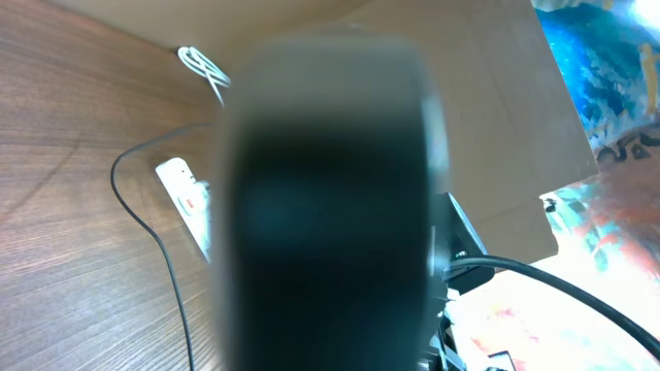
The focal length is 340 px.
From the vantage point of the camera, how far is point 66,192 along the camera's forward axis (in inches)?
16.74

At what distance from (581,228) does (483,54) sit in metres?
1.941

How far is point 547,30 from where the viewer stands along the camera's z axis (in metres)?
2.108

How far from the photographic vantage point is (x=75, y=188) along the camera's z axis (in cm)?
43.9

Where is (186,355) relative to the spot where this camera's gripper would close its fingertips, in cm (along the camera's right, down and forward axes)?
(-21.8, 22.2, 40.7)

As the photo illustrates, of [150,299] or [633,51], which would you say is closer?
[150,299]

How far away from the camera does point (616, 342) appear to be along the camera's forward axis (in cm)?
212.7

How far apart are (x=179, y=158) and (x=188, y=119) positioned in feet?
0.375

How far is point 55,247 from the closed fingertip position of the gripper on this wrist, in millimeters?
440

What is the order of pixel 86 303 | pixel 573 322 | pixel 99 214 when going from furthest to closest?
1. pixel 573 322
2. pixel 99 214
3. pixel 86 303

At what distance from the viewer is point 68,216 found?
1.364 ft

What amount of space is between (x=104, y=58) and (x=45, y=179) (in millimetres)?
262

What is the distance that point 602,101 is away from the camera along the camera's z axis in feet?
6.792

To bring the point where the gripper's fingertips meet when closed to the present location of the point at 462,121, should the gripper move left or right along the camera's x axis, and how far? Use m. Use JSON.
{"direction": "right", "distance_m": 0.330}

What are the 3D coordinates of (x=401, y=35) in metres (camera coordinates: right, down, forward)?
(0.178, -0.377, 0.832)

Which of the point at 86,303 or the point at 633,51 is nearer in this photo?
the point at 86,303

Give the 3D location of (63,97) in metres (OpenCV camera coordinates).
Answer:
(-0.378, -0.126, 0.468)

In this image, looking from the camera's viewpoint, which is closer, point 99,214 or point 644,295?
point 99,214

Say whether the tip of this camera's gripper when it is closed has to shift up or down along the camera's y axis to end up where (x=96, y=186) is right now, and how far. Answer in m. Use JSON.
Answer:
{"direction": "up", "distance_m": 0.034}

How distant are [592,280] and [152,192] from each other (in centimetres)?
261.7

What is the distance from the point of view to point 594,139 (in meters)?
2.097

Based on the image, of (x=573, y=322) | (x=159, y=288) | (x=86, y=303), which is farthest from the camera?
(x=573, y=322)

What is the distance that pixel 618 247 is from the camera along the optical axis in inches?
82.32

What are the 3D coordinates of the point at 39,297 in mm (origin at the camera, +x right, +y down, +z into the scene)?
(-316, 121, 360)

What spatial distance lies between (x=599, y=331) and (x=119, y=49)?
9.485 feet

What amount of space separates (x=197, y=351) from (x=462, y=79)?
31.42 inches

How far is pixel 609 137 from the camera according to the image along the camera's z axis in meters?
2.074
